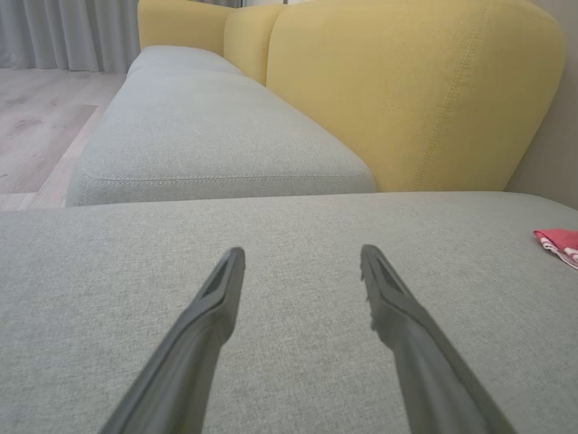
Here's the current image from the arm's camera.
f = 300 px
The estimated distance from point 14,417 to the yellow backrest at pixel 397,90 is 27 inches.
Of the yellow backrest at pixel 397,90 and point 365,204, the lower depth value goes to point 365,204.
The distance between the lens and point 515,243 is 13 inches.
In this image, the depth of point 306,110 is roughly 40 inches.
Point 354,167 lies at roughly 24 inches from the camera.
